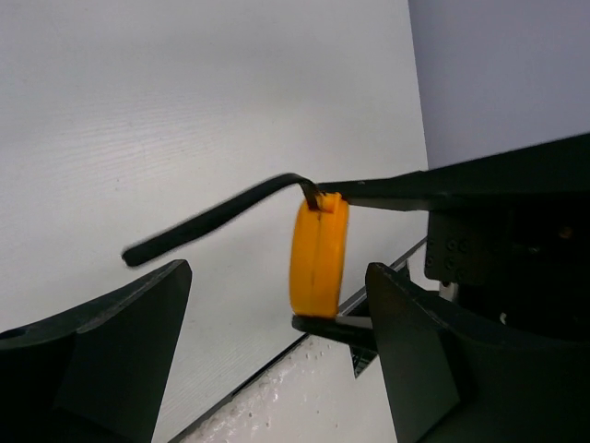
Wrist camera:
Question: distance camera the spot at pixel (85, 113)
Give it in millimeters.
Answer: It's 300mm away.

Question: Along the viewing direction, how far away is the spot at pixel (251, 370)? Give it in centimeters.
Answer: The spot at pixel (251, 370) sits about 44.1cm away.

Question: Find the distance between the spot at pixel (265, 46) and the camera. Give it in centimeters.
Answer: Looks like 43.0cm.

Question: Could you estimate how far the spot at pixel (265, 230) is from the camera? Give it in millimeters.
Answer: Maybe 445mm.

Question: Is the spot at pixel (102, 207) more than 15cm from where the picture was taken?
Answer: Yes

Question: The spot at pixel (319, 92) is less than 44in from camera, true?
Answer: Yes

